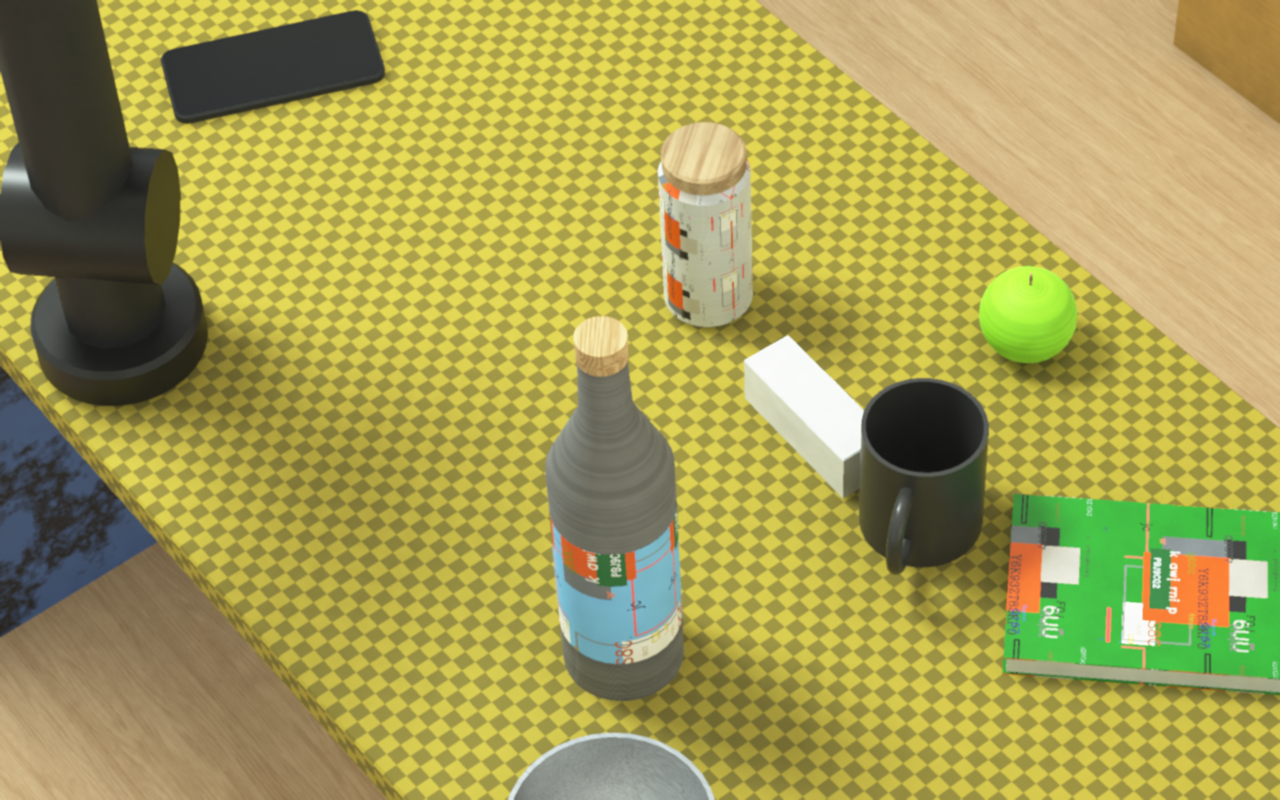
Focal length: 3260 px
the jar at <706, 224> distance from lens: 2.13 m
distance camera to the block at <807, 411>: 2.11 m
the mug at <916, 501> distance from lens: 2.03 m
